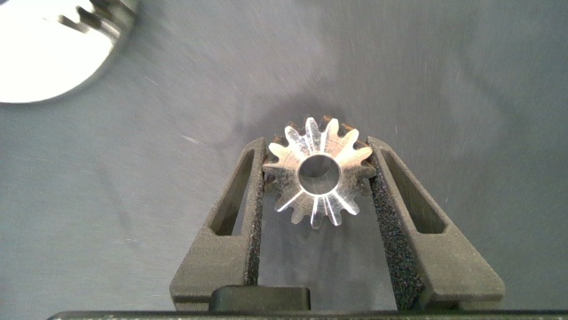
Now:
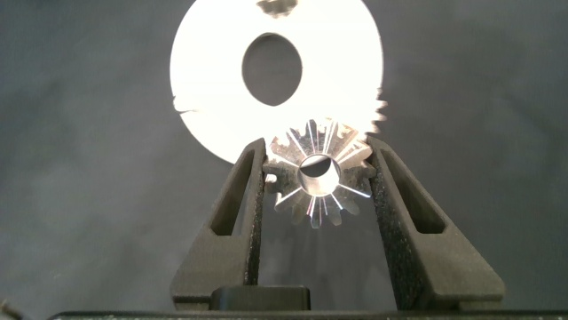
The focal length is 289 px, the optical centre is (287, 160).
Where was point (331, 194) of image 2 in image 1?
moved
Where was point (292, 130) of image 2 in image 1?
moved
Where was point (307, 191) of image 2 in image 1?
moved
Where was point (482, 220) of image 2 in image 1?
[327, 77]
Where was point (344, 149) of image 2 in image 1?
moved
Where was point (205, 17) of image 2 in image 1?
out of view
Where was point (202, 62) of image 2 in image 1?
out of view
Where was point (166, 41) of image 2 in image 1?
out of view
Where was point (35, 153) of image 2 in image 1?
out of view
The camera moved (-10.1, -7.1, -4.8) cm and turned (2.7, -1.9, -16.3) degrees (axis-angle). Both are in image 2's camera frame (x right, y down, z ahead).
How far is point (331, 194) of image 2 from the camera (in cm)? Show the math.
Match in image 1: it moved, so can't triangulate
Estimated depth ≈ 10.8 cm
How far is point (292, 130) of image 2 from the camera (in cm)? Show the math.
Match in image 1: it moved, so can't triangulate
Estimated depth ≈ 10.5 cm
